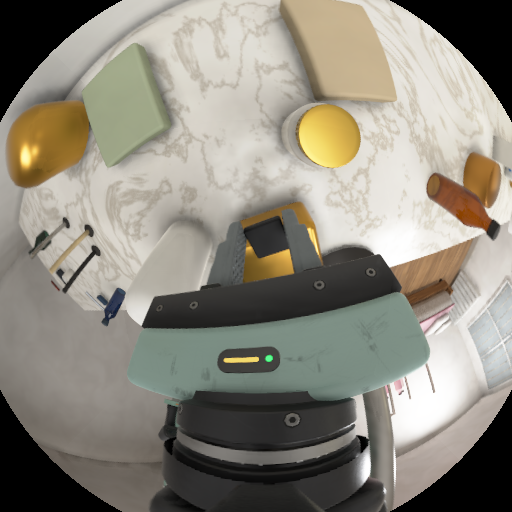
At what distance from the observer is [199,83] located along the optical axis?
17.8cm

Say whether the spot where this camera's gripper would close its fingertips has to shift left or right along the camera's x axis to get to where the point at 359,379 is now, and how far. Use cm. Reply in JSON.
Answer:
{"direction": "right", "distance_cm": 2.0}

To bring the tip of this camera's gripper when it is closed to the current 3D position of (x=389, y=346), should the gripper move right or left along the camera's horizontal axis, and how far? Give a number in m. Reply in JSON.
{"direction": "right", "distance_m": 0.030}

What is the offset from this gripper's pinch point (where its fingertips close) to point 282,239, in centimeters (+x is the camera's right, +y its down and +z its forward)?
(1.7, 1.3, 0.0)

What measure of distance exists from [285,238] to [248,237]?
0.106 ft

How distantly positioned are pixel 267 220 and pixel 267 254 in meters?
0.034

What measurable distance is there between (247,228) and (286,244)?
38mm

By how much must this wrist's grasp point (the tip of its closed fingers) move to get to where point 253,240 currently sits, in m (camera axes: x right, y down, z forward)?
(-0.009, 0.013, 0.002)

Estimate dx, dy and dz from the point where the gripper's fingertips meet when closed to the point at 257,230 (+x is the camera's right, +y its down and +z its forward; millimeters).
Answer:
(-5, 6, -5)

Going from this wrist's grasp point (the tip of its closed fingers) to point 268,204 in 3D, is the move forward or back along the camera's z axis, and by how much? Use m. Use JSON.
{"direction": "forward", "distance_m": 0.180}

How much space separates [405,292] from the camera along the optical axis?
2.000 meters

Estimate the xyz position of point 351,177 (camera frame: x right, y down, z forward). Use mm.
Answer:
(188, -154, 283)

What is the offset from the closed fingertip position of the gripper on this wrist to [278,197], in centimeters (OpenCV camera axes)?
(3.7, -8.6, 17.0)

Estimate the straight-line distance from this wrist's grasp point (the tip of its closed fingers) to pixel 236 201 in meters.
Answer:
0.199

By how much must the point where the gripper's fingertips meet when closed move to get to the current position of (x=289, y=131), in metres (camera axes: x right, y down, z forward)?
(0.036, -0.131, 0.029)

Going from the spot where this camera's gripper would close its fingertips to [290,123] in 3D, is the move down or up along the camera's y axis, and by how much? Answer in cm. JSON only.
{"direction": "up", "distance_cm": 14.0}

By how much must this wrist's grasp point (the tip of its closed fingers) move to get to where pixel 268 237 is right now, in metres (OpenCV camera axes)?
(0.004, 0.011, -0.001)

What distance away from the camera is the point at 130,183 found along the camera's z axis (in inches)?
11.38

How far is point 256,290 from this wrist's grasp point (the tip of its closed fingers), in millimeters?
94

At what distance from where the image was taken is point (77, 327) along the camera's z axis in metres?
1.215
